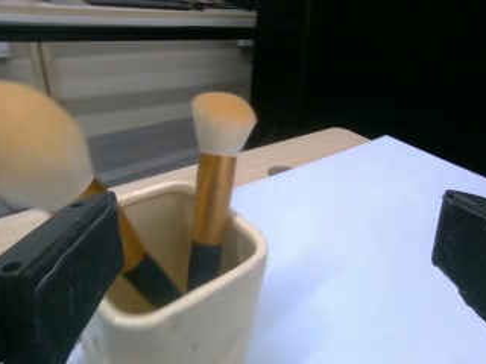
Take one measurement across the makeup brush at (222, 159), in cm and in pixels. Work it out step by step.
True span ≈ 9.1 cm
Endpoints: (221, 259), (224, 93)
Span in pixels = √((224 − 221)² + (259 − 93)²) = 166 px
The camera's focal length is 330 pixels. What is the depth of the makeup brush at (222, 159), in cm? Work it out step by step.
Depth = focal length × true span ÷ span in pixels = 330 × 9.1 ÷ 166 = 18.1 cm
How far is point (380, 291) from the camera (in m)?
0.286
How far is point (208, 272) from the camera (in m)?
0.174
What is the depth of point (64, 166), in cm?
12.8
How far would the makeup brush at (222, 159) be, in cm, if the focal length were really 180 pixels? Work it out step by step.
Depth = focal length × true span ÷ span in pixels = 180 × 9.1 ÷ 166 = 9.9 cm
